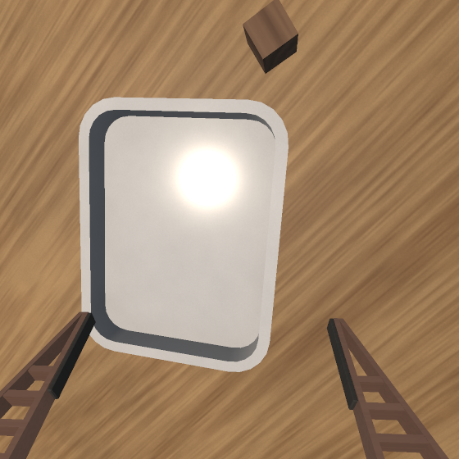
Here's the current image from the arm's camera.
the block forward distance from tips along the tool axis (mm) = 99
the block side relative to gripper (left/right) = right
left or right from the fingertips to the tray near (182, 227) = left
